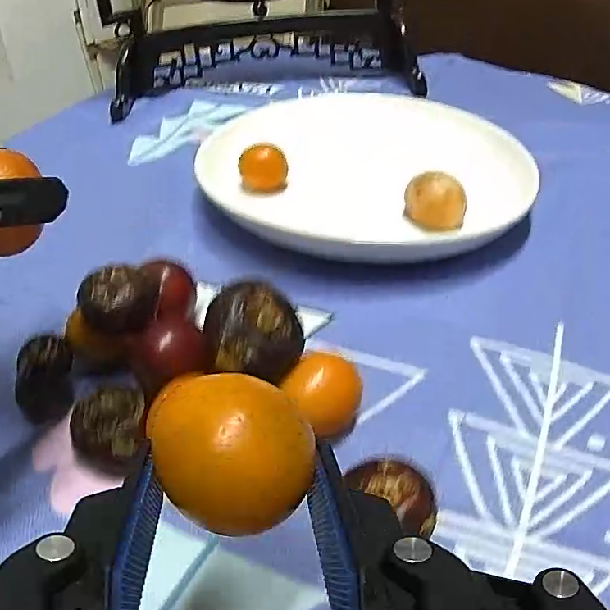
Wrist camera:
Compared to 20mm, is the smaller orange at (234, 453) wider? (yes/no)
yes
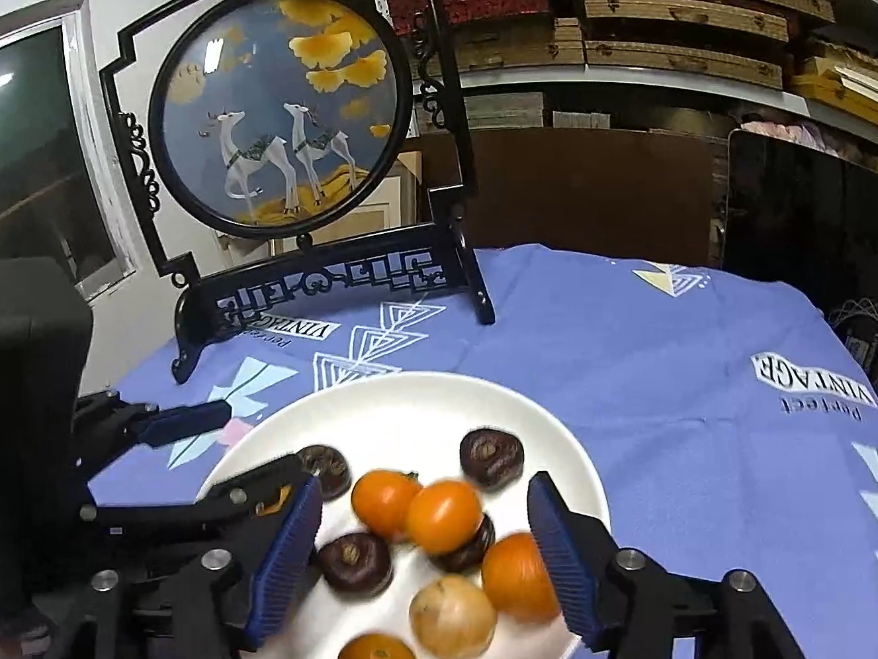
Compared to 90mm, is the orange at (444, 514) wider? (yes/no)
no
